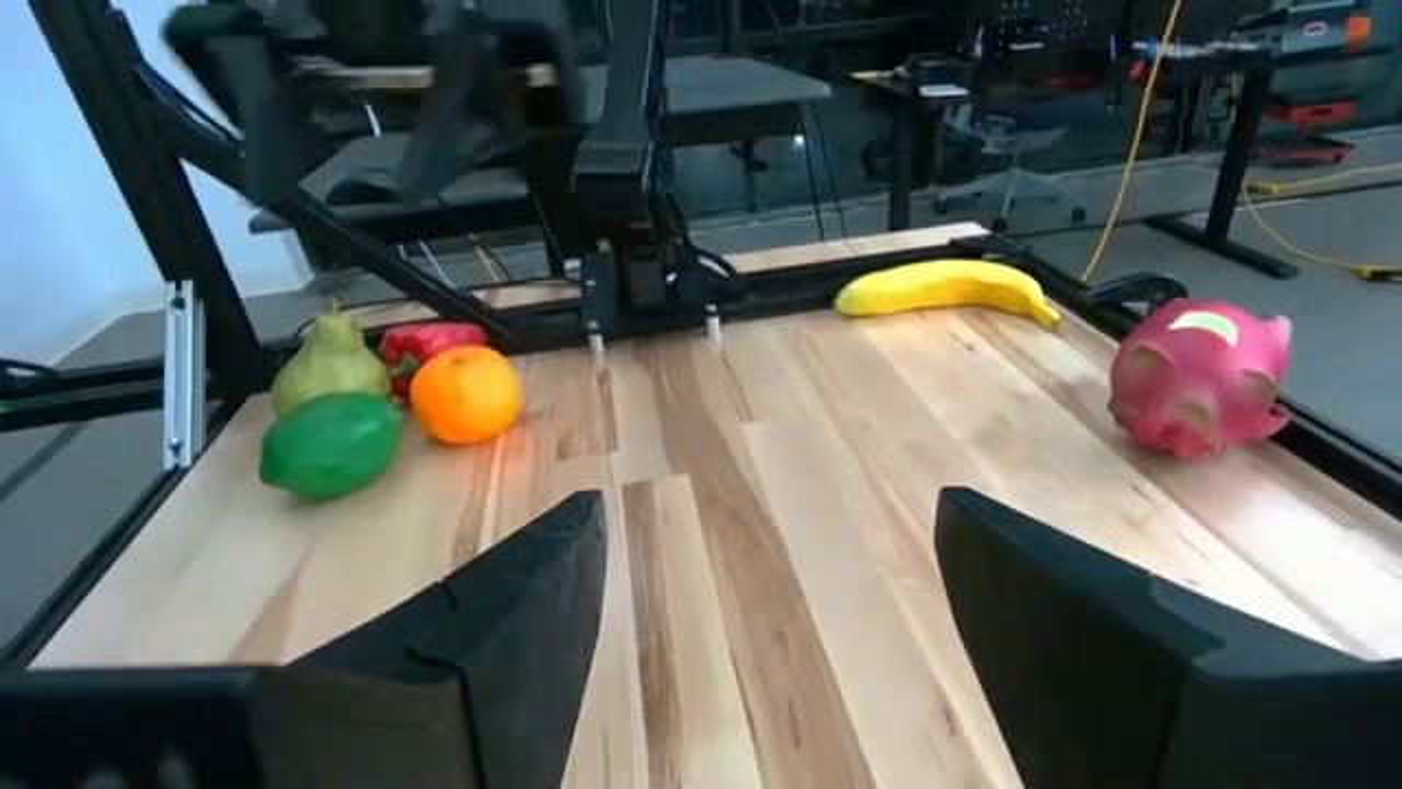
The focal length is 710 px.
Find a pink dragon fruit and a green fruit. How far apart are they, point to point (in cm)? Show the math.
Pink dragon fruit: at (1205, 353), depth ≈ 39.3 cm
Green fruit: at (334, 441), depth ≈ 45.0 cm
Offset in the image plane ≈ 51.9 cm
Depth offset = 45.0 - 39.3 = 5.7 cm
Straight-line distance = sqrt(offset in the image plane^2 + depth offset^2) = sqrt(51.9^2 + 5.7^2) = 52.2 cm
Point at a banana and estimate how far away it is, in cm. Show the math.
Pixel: (936, 283)
Edge pixels: (849, 284), (1044, 295)
Apparent span = sqrt((1044 - 849)^2 + (295 - 284)^2) = 195 px
True span ≈ 16.5 cm
Distance = focal length * true span / apparent span = 710 * 16.5 / 195 = 60.1 cm
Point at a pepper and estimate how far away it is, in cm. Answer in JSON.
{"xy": [417, 340], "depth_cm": 54.4}
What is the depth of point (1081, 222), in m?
3.30
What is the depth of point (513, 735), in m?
0.07
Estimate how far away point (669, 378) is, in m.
0.57
